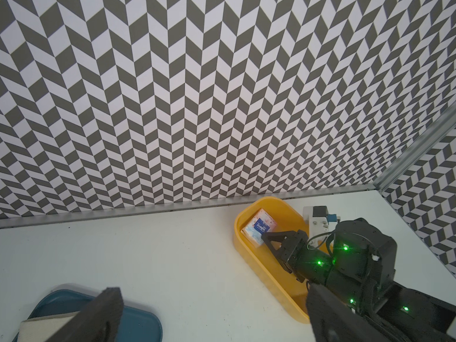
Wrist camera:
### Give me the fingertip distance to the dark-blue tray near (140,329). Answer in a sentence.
Measured from the fingertips, the dark-blue tray near (140,329) is 33 cm away.

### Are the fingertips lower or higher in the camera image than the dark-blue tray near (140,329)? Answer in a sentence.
The fingertips are higher in the camera image.

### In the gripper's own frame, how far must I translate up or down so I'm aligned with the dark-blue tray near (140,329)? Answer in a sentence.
The up/down offset of the dark-blue tray near (140,329) from the tool axis, in the tool frame, is 29 cm down.

